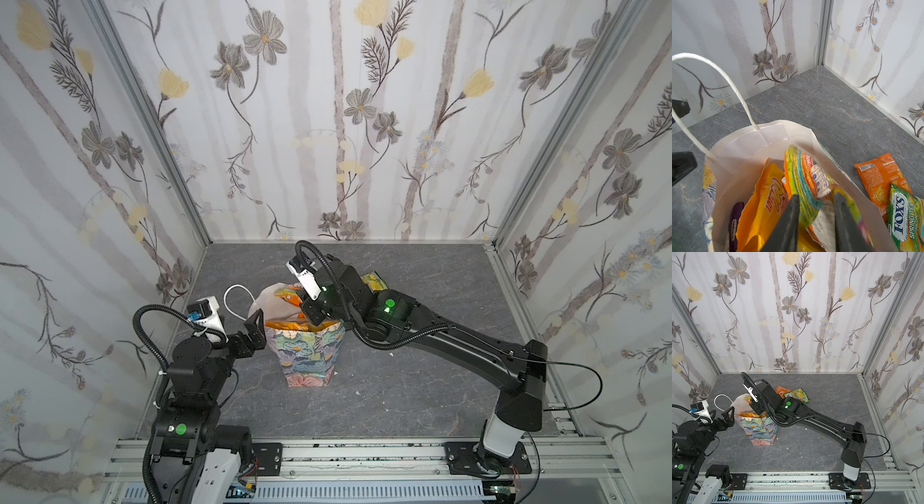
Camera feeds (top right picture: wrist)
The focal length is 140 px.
Along the gripper's pointing direction, the orange foil packet at (879, 179) lies ahead of the fingertips by 0.23 m.
The orange foil packet at (879, 179) lies to the gripper's right.
Compared with the jaws, the crinkly rainbow-striped foil packet at (800, 174) is off to the left.
